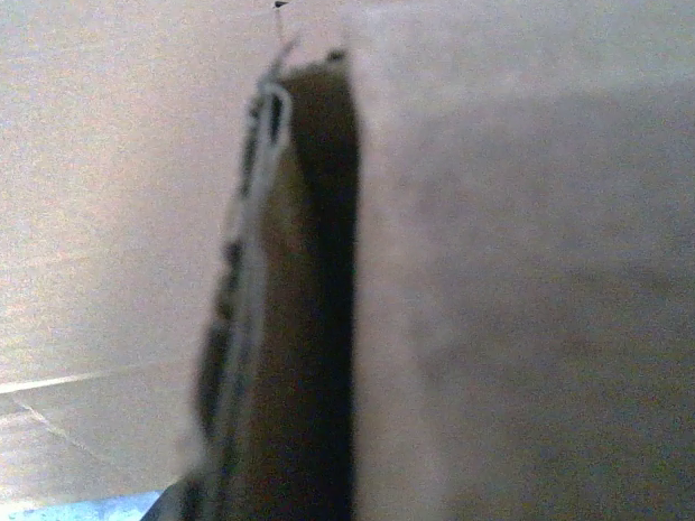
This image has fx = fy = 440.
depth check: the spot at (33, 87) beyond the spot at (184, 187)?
Yes

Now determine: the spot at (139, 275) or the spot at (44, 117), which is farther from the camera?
The spot at (44, 117)

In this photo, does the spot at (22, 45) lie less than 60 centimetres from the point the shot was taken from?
Yes

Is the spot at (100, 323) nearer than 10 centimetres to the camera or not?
No

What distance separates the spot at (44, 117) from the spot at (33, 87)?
2.1 centimetres

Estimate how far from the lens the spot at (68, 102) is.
23.0 centimetres

